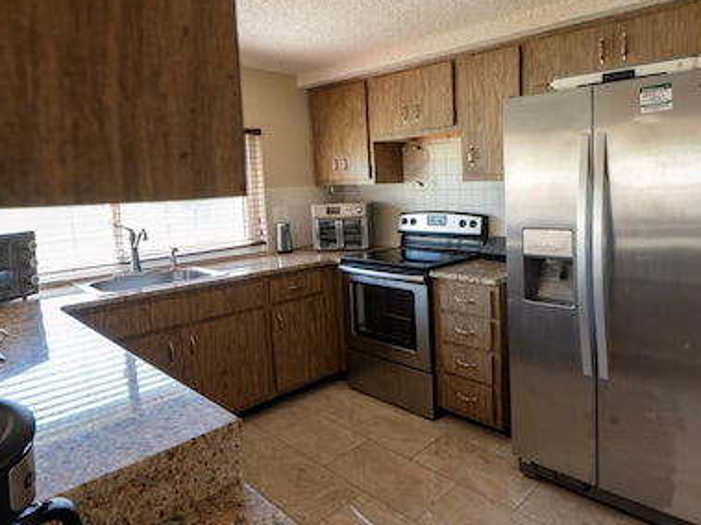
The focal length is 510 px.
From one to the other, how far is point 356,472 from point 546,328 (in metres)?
1.18

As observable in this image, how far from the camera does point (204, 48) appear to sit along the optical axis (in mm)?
422

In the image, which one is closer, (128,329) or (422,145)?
(128,329)

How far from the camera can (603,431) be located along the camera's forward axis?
79.4 inches

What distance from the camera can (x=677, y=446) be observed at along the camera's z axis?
1811mm

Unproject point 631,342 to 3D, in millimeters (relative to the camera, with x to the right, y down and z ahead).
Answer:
(1104, 315, 1866)

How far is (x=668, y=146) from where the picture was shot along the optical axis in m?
1.67

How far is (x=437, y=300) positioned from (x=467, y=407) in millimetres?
617

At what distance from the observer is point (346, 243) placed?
150 inches

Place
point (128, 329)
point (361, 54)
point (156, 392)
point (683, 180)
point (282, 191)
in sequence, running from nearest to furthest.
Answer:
1. point (156, 392)
2. point (683, 180)
3. point (128, 329)
4. point (361, 54)
5. point (282, 191)

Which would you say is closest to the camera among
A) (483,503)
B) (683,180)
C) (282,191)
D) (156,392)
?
(156,392)

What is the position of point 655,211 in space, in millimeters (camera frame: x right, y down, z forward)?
(1132, -188, 1731)

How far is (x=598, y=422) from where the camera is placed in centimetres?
203

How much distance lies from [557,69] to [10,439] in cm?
257

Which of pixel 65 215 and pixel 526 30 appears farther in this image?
pixel 65 215

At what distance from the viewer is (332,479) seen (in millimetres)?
2532

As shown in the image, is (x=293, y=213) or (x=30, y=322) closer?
(x=30, y=322)

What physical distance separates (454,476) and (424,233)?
5.36 ft

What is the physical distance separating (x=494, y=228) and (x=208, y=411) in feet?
8.20

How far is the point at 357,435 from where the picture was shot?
2910mm

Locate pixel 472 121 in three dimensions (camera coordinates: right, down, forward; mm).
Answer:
(728, -837, 2878)

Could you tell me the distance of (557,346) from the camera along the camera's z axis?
212cm

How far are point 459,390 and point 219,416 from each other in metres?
1.96
